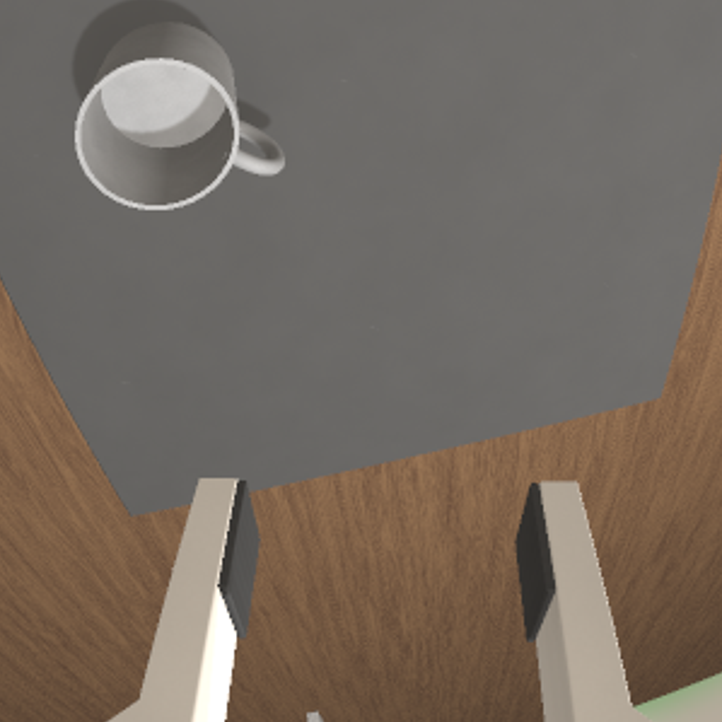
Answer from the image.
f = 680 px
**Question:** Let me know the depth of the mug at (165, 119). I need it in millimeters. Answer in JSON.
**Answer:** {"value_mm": 411}

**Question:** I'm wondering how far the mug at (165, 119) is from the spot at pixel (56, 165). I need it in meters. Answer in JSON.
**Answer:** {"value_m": 0.082}

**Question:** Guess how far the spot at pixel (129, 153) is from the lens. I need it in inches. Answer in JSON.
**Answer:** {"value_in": 15.7}

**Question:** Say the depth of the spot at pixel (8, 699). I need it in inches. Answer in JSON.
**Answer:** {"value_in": 86.7}

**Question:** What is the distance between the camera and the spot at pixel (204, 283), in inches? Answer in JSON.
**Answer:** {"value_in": 19.9}

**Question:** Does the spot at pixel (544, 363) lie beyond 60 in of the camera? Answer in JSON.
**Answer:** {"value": false}

